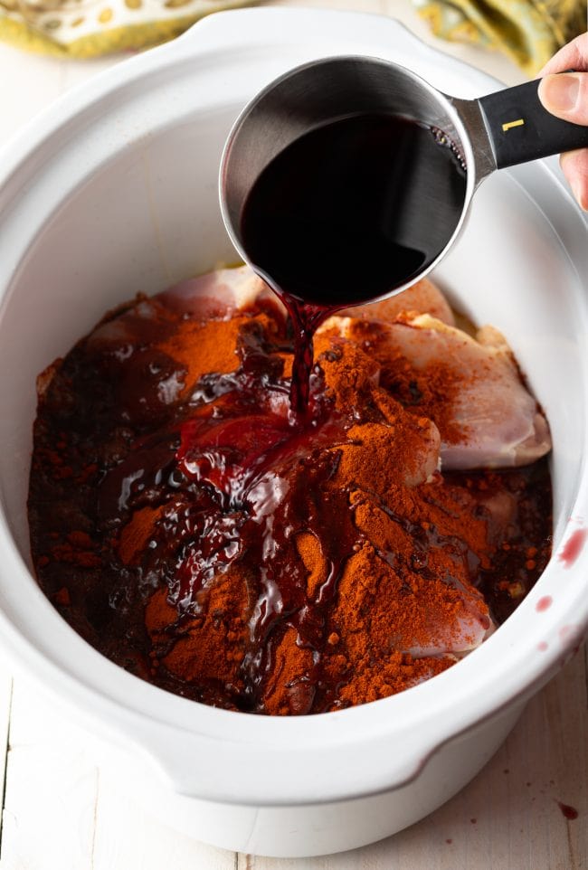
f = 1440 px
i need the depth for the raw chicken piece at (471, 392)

It's about 0.54 meters away.

